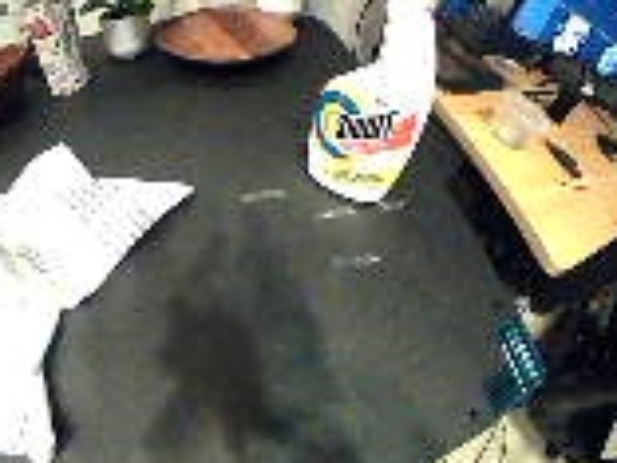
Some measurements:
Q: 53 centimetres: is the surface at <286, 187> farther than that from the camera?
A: no
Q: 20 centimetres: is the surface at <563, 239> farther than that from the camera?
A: yes
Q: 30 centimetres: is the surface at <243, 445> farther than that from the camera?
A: no
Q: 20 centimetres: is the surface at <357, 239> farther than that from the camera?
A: yes
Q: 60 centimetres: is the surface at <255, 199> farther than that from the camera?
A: no
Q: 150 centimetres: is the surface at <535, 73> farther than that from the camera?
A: no
